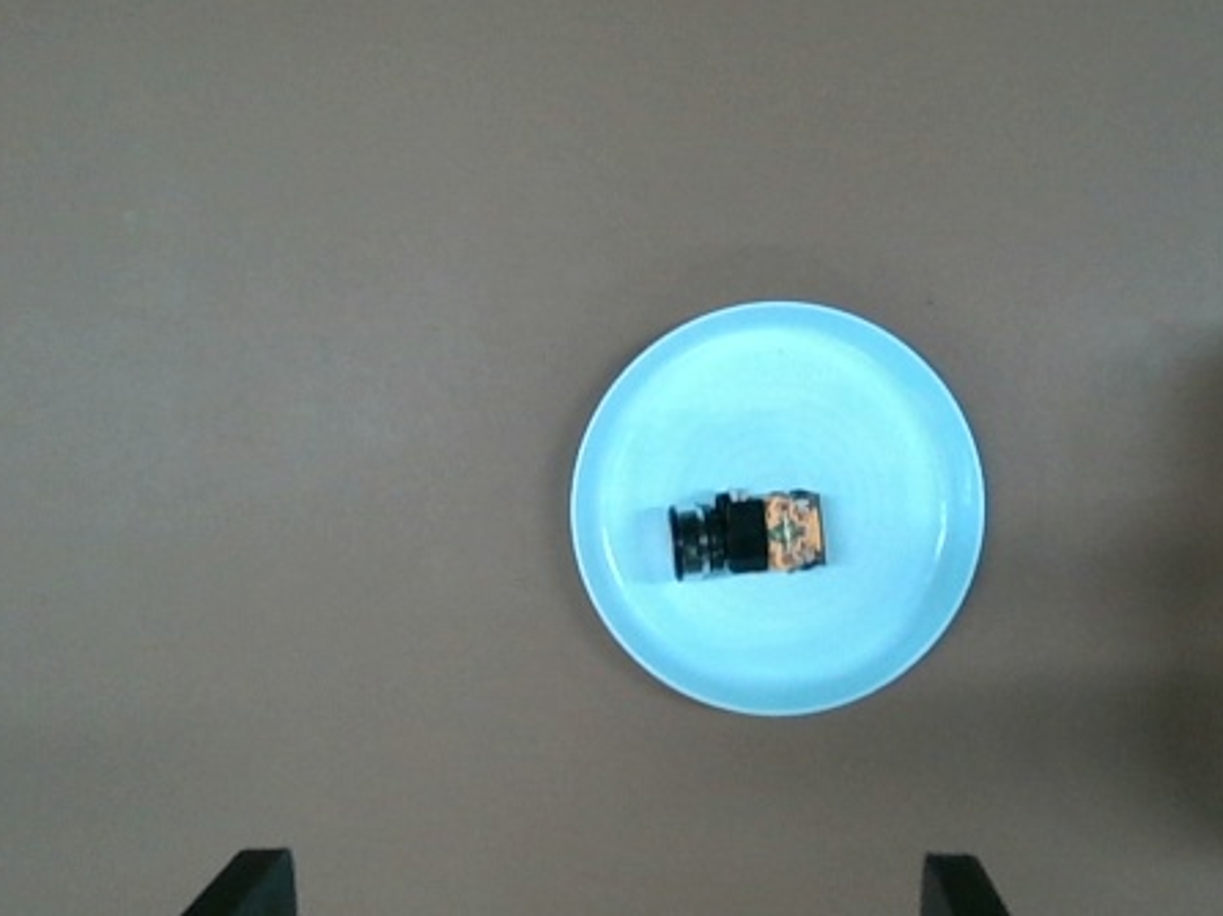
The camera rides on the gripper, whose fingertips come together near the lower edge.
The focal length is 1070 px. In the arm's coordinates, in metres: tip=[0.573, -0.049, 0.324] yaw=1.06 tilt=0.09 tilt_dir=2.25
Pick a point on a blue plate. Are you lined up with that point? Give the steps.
Blue plate: at (760, 396)
Going straight down, the gripper lands at: (630, 648)
Error right in the picture ≈ 0.061 m
Error up in the picture ≈ 0.113 m
Picture right, in the arm's axes = (cos(yaw), sin(yaw)) = (cos(1.06), sin(1.06)) = (0.489, 0.872)
Picture up, in the arm's axes = (-sin(yaw), cos(yaw)) = (-0.872, 0.489)
Move = error right · picture right + error up · picture up = 0.061 · (0.489, 0.872) + 0.113 · (-0.872, 0.489) = (-0.069, 0.108) m
Target = tip + move = (0.573, -0.049) + (-0.069, 0.108) = (0.504, 0.059) m
Distance to move = √((-0.069)² + 0.108²) = 0.128 m
Lined up (within 0.02 m)? 0.128 ≥ 0.02, so no
